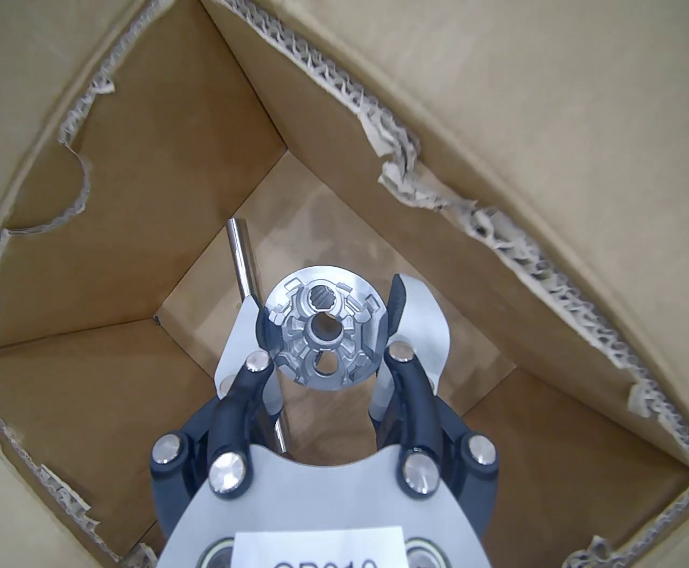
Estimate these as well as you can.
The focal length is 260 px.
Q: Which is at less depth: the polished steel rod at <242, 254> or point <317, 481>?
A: point <317, 481>
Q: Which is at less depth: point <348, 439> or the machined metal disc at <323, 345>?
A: the machined metal disc at <323, 345>
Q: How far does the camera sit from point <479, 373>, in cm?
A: 22.9 centimetres or so.
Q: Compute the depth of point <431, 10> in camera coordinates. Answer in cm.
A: About 6.9 centimetres.
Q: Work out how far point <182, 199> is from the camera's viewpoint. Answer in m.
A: Around 0.183 metres.
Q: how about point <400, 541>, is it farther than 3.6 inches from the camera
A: no
